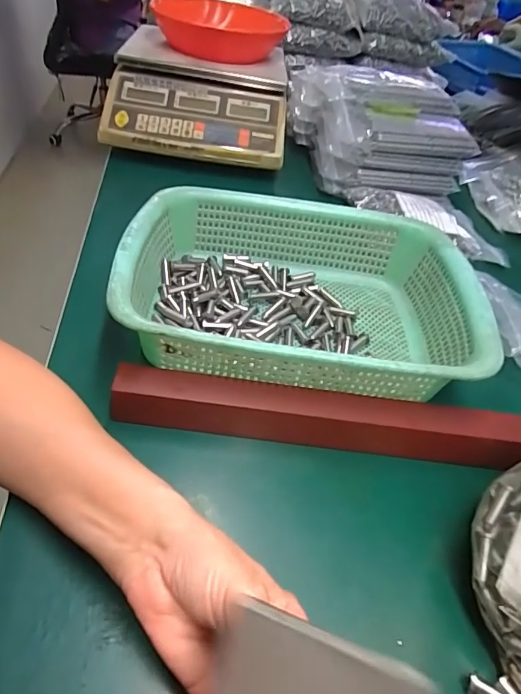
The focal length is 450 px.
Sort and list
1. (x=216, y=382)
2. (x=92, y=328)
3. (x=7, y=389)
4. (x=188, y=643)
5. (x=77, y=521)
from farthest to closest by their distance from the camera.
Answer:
(x=92, y=328) → (x=216, y=382) → (x=7, y=389) → (x=77, y=521) → (x=188, y=643)

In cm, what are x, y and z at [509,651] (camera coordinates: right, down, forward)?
(13.4, 16.5, 26.5)

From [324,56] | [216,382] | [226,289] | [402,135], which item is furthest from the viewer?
[324,56]

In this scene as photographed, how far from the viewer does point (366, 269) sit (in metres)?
0.494

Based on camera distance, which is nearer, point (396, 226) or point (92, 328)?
point (396, 226)

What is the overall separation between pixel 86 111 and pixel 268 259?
2028 mm

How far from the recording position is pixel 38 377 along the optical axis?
11.57 inches

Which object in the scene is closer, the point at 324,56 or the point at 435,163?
the point at 435,163

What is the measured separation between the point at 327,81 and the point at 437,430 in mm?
515

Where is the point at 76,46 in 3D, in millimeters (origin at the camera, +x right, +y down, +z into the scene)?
(-723, -1179, 1672)

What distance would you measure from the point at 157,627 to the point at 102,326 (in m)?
0.375

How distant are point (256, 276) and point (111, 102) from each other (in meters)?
0.342

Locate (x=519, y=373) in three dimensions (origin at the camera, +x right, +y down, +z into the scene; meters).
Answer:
(0.242, 0.023, 0.445)

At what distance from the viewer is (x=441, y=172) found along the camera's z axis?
25.07 inches

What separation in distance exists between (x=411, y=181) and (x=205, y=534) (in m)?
0.582

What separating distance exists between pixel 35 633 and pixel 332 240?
0.404 meters

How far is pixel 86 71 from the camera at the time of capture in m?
1.804

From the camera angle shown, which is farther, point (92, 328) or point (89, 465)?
point (92, 328)

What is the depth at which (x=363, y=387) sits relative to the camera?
349 millimetres

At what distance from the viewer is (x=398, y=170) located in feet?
2.073

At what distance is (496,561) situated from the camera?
0.280m

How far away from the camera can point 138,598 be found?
8.76 inches

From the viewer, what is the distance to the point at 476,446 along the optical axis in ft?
1.146
